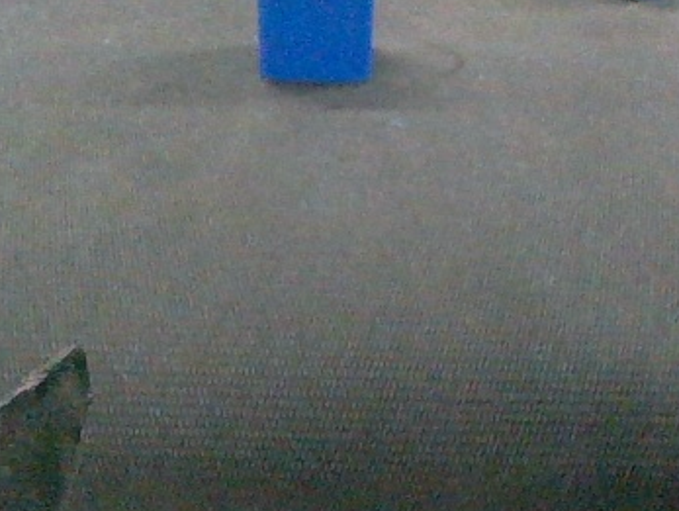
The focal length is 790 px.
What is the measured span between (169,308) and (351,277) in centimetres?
5.0

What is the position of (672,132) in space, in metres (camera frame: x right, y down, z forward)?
(0.125, -0.047, 0.294)

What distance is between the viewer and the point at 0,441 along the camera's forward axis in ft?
0.27

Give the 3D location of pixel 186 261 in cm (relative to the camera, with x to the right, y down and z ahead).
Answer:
(-4.3, 0.2, 22.5)

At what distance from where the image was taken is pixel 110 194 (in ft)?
0.83

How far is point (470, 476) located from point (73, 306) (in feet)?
0.36

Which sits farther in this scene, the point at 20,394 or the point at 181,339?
the point at 181,339

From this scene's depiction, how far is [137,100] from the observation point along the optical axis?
31.2 cm

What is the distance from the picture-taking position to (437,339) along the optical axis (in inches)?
7.98

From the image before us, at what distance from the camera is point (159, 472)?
0.19m

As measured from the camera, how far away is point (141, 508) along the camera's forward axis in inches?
7.54

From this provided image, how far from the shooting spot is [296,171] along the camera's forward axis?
266 mm

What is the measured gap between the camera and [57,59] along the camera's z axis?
34.6 cm

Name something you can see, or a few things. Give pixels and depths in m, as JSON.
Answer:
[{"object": "dark grey table", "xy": [288, 300], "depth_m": 0.213}]

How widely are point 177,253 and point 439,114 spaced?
125 millimetres

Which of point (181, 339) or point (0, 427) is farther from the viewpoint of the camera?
point (181, 339)

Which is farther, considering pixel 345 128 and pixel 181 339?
pixel 345 128

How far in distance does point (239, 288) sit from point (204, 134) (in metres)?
0.09
